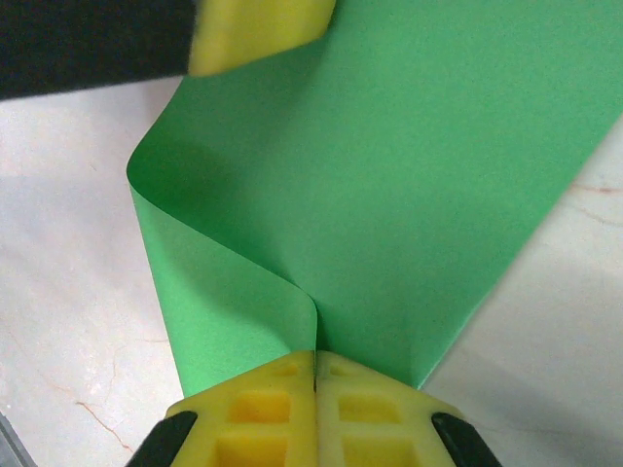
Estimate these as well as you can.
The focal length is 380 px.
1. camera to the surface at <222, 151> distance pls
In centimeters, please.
10.6 centimeters
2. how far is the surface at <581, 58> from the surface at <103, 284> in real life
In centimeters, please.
15.9 centimeters
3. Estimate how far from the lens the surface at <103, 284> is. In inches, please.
5.8 inches
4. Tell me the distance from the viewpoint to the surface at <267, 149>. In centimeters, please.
9.8 centimeters
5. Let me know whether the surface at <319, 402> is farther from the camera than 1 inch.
yes
